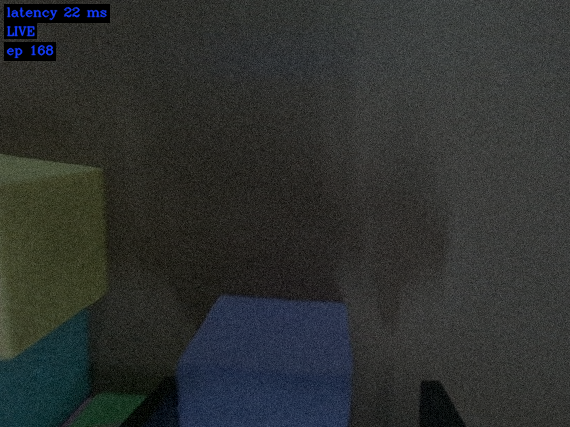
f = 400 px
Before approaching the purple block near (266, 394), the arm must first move 1.0 cm to the left and 1.9 cm up.
